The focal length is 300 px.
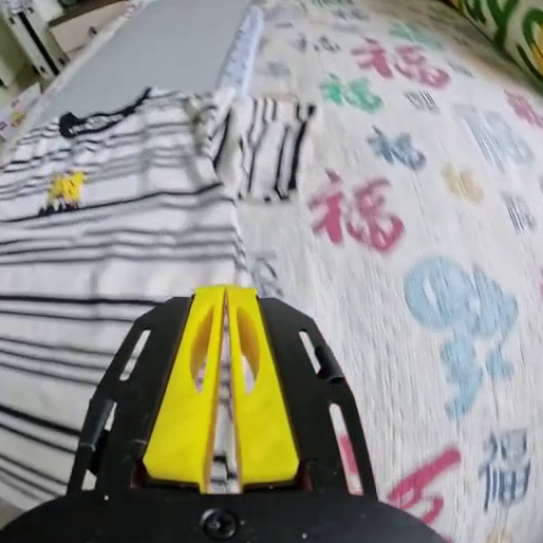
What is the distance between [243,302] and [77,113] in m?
0.620

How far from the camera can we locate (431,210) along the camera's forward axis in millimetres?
347

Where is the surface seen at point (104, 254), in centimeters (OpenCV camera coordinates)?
(-19.9, -2.4, 32.1)

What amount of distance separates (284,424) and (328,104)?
49.0 cm

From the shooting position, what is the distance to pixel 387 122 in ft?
1.375

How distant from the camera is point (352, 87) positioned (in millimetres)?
463

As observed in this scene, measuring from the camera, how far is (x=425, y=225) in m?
0.338

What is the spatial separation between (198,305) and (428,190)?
0.365 metres

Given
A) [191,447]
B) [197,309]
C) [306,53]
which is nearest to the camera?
[191,447]

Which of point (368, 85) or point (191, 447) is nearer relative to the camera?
point (191, 447)

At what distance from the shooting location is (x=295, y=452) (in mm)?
60

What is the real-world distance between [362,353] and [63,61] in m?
2.161

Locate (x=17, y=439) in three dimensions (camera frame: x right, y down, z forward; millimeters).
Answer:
(-279, 186, 218)

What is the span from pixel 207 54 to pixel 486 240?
61.4cm

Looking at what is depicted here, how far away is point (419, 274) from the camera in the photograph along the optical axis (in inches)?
12.36

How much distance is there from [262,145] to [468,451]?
0.438 meters

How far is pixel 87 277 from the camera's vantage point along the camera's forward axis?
30.9cm

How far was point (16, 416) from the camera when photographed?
0.755 feet

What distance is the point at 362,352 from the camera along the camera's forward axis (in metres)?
0.283

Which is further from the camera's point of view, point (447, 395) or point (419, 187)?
point (419, 187)

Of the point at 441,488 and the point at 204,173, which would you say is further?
the point at 204,173

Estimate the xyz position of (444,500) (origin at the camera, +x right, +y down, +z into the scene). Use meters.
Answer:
(0.182, 0.217, 0.216)

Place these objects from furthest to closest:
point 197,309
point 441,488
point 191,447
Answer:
point 441,488 > point 197,309 > point 191,447
